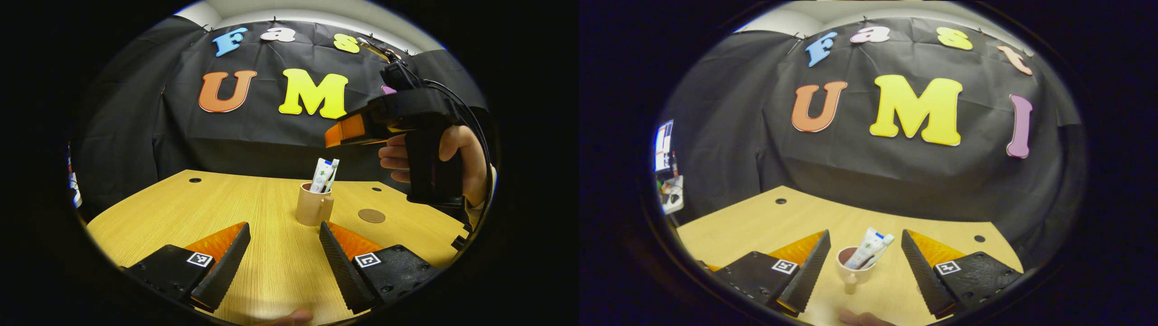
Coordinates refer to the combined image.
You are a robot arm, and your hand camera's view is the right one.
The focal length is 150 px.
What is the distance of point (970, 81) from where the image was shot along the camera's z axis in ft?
1.32

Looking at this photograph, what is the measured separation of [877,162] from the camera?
1.968ft

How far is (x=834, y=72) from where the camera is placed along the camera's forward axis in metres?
0.62

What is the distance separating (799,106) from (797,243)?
2.762 ft

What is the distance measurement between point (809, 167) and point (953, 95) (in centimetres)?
76.8

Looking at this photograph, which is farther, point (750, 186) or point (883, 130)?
point (750, 186)

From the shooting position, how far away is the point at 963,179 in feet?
1.59

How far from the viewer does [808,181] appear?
0.73 metres

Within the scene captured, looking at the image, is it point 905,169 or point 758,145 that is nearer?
point 905,169

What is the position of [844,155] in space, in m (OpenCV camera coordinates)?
(-0.115, -0.058, 0.643)

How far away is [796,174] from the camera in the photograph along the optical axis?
29.58 inches

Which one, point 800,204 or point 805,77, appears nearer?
point 800,204

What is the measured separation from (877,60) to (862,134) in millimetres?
446

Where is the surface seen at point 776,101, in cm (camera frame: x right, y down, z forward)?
(-62.7, -50.1, 73.8)

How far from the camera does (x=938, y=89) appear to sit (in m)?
0.46

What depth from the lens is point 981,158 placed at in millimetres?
437

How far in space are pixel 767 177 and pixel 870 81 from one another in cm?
96.5
